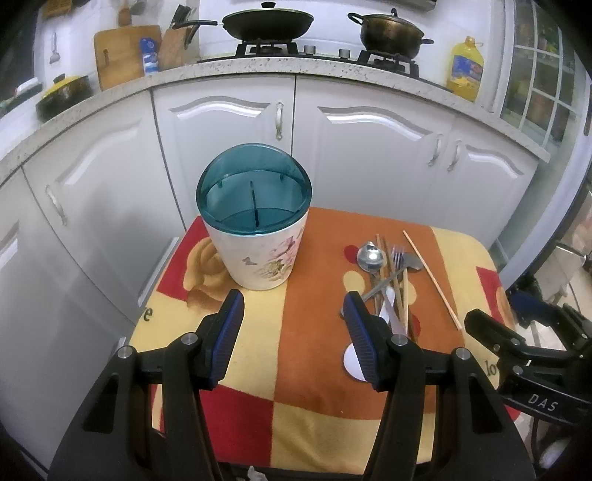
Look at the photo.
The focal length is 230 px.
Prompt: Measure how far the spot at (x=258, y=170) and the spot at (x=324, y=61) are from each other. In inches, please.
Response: I get 15 inches.

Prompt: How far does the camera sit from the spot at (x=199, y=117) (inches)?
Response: 22 inches, roughly.

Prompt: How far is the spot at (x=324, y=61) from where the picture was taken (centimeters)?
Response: Maybe 41 centimeters.

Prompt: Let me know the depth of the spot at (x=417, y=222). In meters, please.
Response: Approximately 0.72 meters.

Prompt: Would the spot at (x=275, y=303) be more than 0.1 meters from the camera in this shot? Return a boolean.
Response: True

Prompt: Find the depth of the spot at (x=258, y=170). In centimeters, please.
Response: It's about 28 centimeters away.

